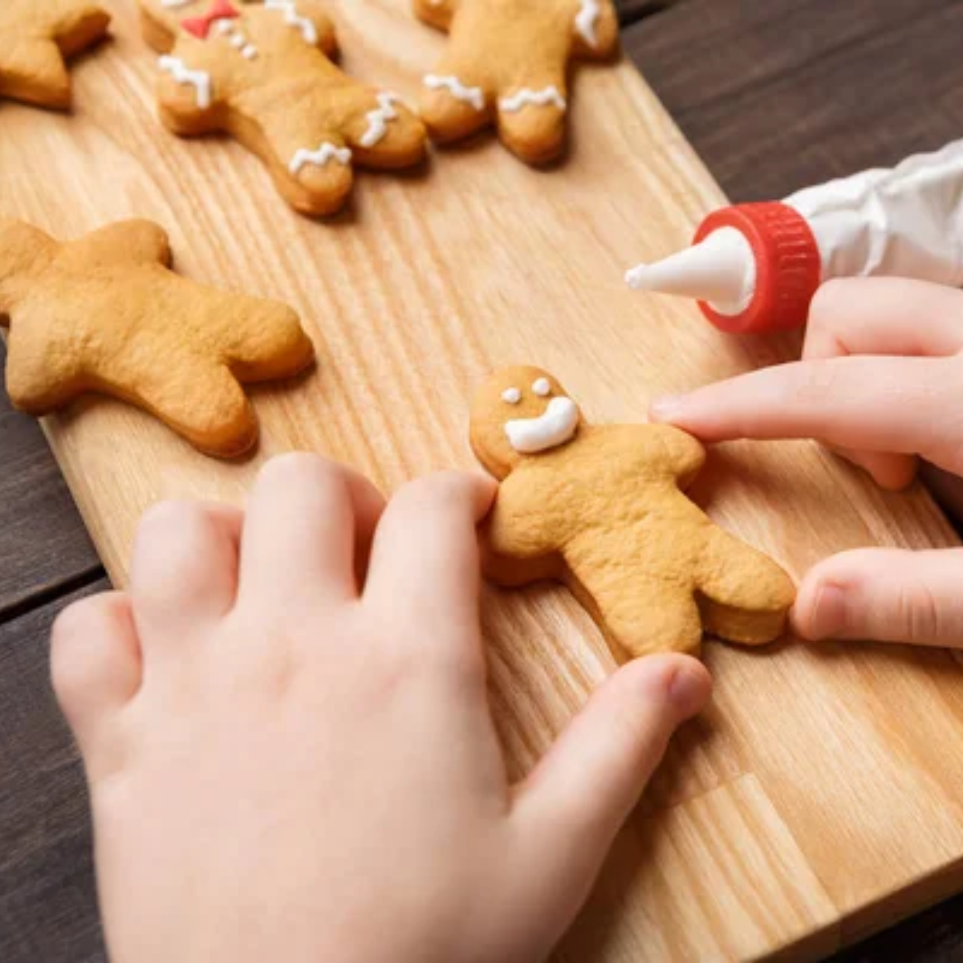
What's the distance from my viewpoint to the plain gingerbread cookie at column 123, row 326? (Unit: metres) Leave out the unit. 0.387
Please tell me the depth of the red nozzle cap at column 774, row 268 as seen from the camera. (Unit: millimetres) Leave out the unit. 399
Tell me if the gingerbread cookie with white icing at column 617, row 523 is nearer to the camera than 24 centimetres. No
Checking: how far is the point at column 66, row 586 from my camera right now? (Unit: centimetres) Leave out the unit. 39.4
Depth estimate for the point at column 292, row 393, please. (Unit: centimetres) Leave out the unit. 39.6
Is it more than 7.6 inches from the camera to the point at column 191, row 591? Yes
